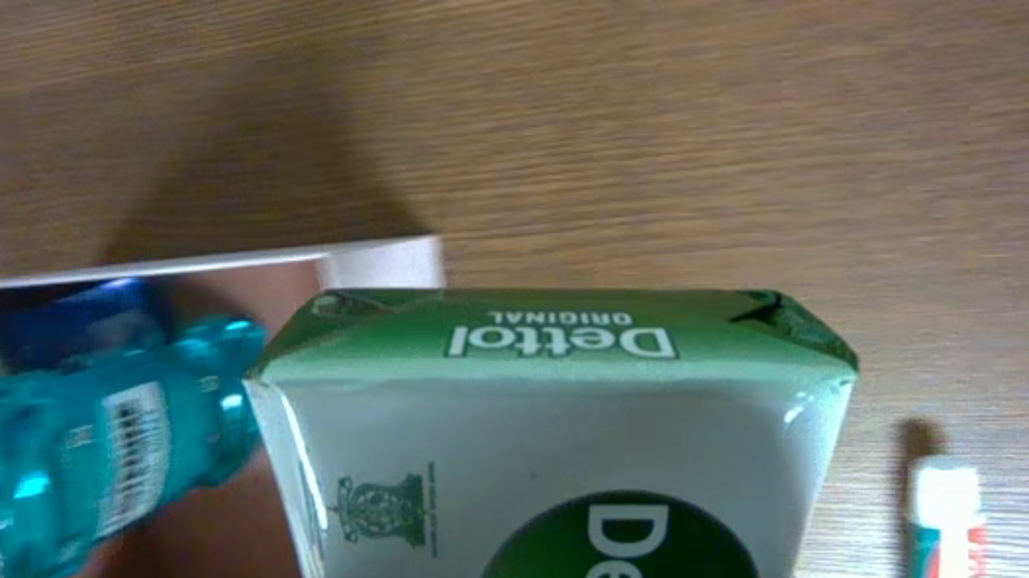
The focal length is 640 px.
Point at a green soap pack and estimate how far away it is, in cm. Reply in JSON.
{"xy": [551, 449], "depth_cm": 5.6}
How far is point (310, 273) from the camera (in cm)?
29.8
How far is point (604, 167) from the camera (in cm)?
26.0
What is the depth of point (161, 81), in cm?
29.1
